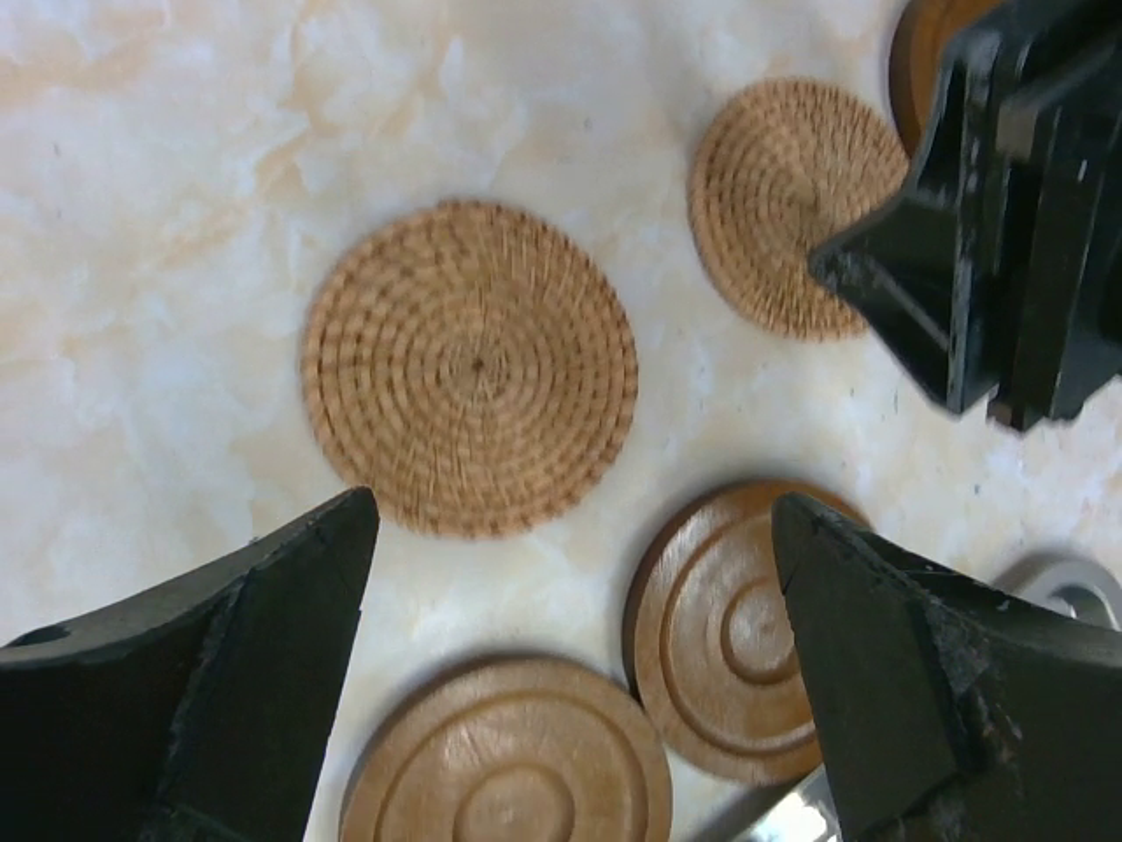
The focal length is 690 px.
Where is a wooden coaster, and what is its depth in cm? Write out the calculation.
Pixel: (523, 749)
Opposite edges: (370, 749), (661, 749)
Size in the image = 661 - 370 = 291 px
Real size ≈ 9.6 cm
Depth = focal length × real size / size in the image = 690 × 9.6 / 291 = 22.8 cm
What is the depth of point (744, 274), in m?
0.246
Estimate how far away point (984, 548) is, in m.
0.287
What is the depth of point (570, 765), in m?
0.225
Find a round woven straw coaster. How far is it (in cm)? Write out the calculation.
Pixel: (468, 369)
Opposite edges: (394, 223), (543, 520)
Size in the image = √((543 - 394)² + (520 - 223)²) = 332 px
Real size ≈ 10.5 cm
Depth = focal length × real size / size in the image = 690 × 10.5 / 332 = 21.8 cm
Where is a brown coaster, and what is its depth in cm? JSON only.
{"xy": [908, 53], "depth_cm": 26.1}
